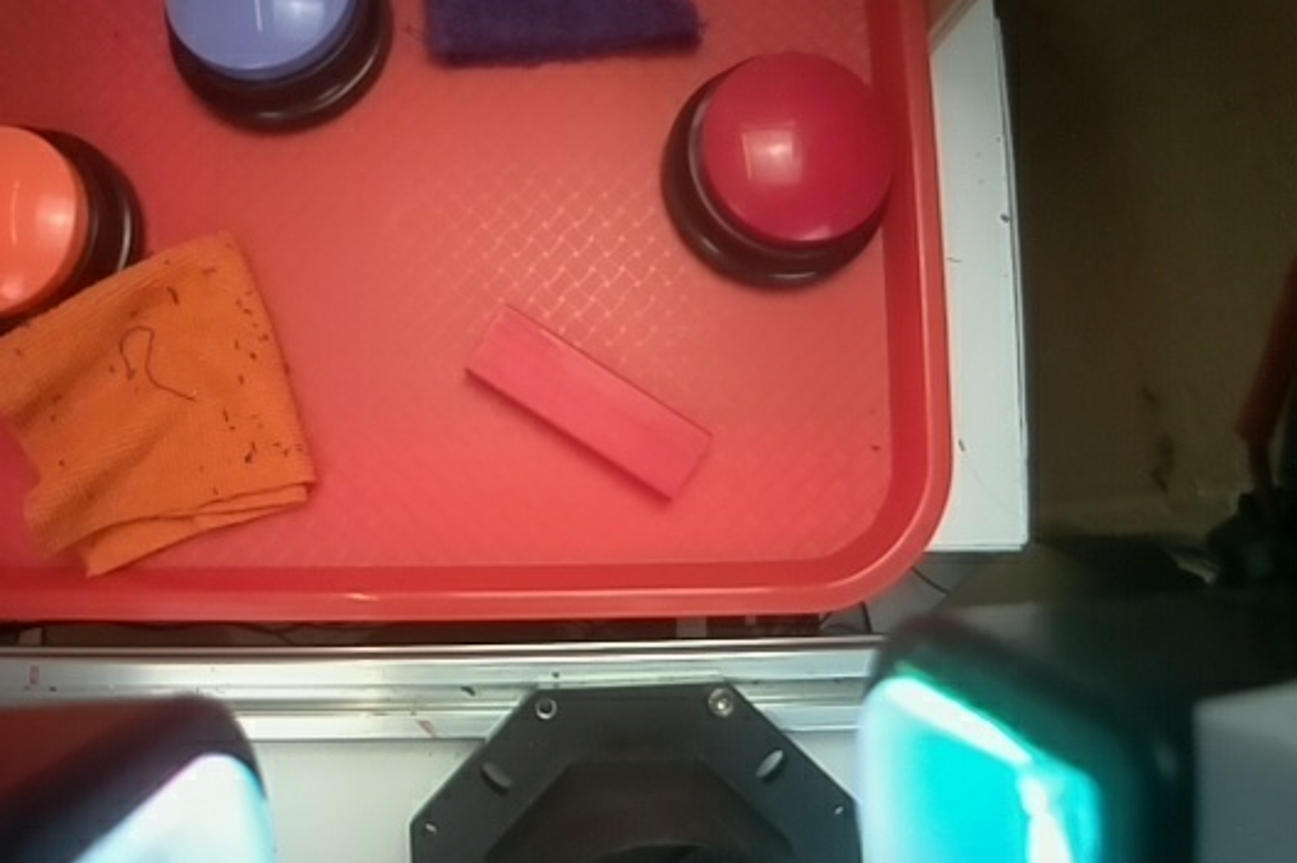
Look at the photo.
Query: An arm moving in from the image's right side grabs the first object it reaches horizontally. Which is it, the flat red block at pixel <587, 400> or the metal rail at pixel <361, 682>?
Result: the flat red block
Query: With x increasing rightward in the image, would sorting the list [the flat red block at pixel <587, 400>, the orange button at pixel <3, 219>] by descending x leave it unchanged?
Result: yes
Query: A vertical line sweeps across the photo from left to right. Which does it reach last, the red button at pixel <785, 155> or the metal rail at pixel <361, 682>?
Result: the red button
Query: If you had to point to where the orange button at pixel <3, 219> is, would you point right or left of centre?
Result: left
Query: Does a leftward nudge carry the red tray at pixel <410, 560> away from the centre or toward the centre of the image?
Result: away from the centre
